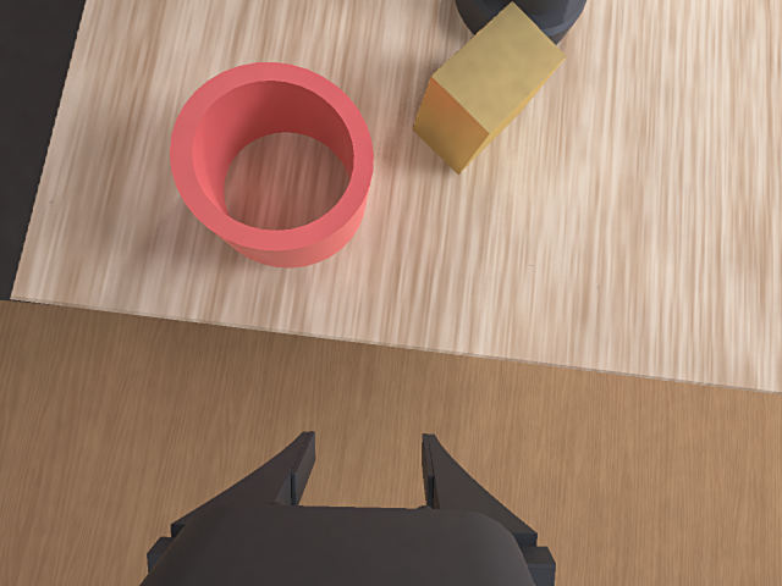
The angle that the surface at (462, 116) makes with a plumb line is 1°.
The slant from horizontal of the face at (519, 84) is 0°.
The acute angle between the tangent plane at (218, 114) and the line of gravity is 0°.
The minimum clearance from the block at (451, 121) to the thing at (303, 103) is 0.042 meters.
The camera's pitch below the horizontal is 80°.
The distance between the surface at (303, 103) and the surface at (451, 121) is 0.082 meters.
